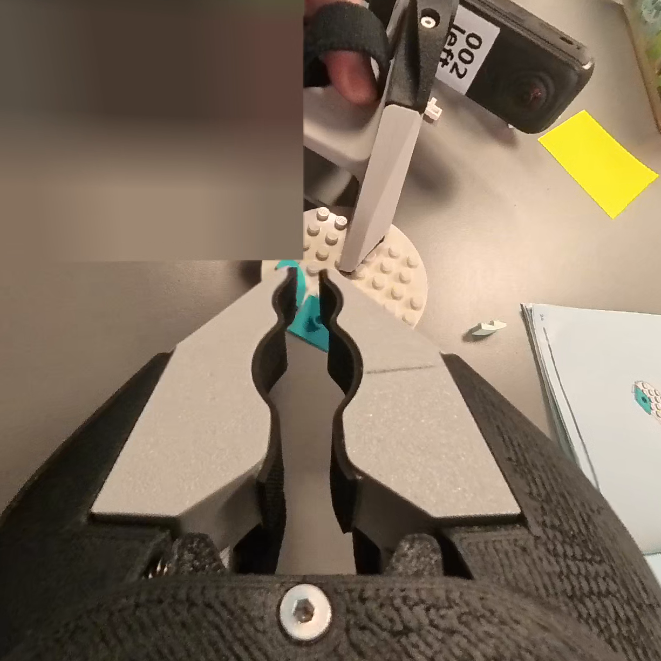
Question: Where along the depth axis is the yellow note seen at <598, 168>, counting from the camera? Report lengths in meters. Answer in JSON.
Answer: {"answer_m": 0.329}

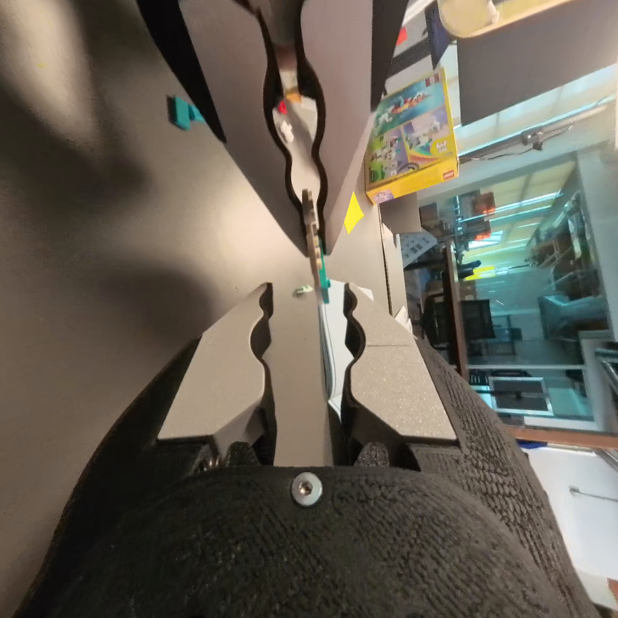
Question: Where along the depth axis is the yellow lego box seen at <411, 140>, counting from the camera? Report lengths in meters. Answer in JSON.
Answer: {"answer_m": 0.428}

